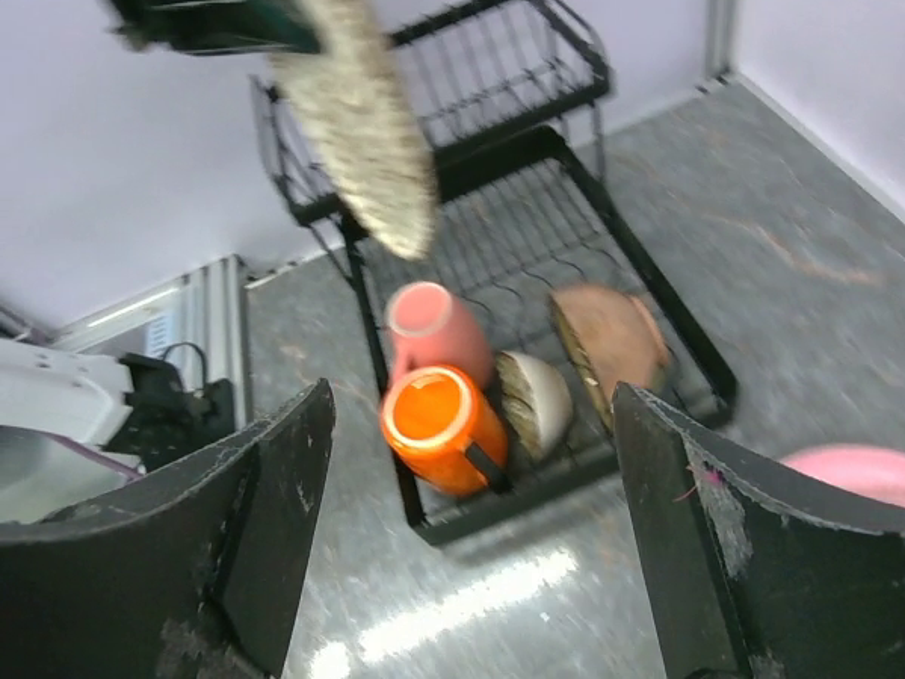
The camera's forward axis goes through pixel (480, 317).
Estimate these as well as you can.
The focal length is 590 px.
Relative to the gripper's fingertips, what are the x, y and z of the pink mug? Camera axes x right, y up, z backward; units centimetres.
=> (-3.7, 1.0, -34.5)
